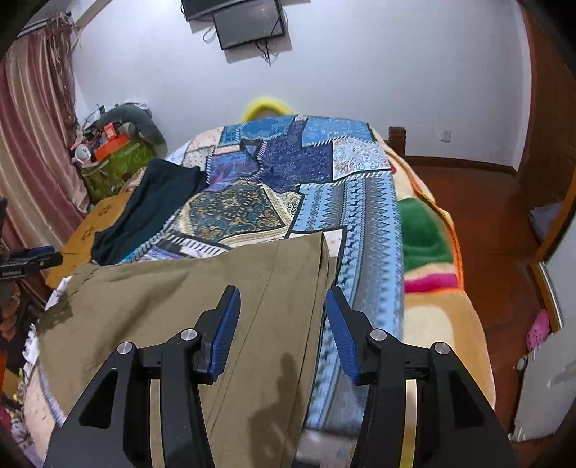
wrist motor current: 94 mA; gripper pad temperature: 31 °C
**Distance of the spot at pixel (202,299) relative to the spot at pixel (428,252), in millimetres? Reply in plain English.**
The distance from the spot at pixel (428,252) to the spot at pixel (202,299) is 296 mm.

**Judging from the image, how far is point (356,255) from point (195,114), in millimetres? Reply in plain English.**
The vector from point (356,255) to point (195,114) has a length of 1561 mm.

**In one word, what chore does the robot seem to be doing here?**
folding

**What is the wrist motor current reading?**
The wrist motor current is 94 mA.

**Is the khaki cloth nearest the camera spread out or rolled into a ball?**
It is spread out across the bed.

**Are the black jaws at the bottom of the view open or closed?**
wide open

